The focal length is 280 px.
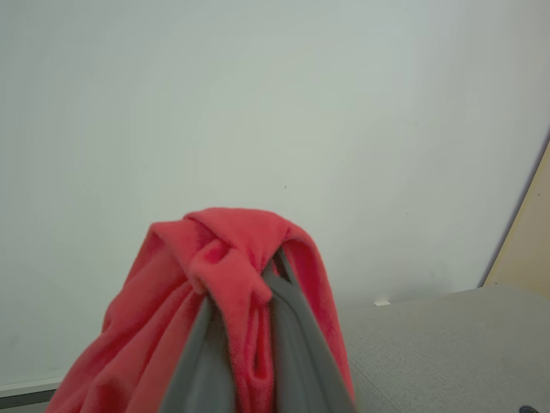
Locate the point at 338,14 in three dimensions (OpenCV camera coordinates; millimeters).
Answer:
(151, -460, 695)

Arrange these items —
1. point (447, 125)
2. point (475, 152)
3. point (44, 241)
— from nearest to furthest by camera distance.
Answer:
point (44, 241) → point (447, 125) → point (475, 152)

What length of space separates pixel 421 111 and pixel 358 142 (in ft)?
0.867

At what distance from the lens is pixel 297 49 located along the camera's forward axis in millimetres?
672

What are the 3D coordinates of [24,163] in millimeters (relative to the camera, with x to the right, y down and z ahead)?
(-466, -82, 471)

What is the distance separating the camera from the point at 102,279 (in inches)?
23.84

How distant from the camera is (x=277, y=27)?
633 mm

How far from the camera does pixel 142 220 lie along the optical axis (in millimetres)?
612

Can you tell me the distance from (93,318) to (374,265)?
0.948 meters

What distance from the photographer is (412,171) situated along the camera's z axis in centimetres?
101.9

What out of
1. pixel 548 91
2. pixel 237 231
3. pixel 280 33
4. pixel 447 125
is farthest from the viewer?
pixel 548 91

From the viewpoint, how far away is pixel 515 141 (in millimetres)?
1296

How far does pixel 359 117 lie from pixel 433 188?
497 mm

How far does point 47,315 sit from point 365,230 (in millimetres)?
953

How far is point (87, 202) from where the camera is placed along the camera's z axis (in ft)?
1.787

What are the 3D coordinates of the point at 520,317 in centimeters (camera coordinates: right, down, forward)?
(68.0, 30.8, 79.7)

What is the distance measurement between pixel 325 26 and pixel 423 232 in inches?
34.01

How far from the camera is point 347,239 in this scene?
0.971 metres

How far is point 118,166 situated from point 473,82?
3.811 ft

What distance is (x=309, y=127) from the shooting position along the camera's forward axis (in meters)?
0.756

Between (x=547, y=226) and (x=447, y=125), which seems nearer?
(x=447, y=125)

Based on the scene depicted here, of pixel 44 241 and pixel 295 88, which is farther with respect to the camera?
pixel 295 88

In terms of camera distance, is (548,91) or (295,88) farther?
(548,91)
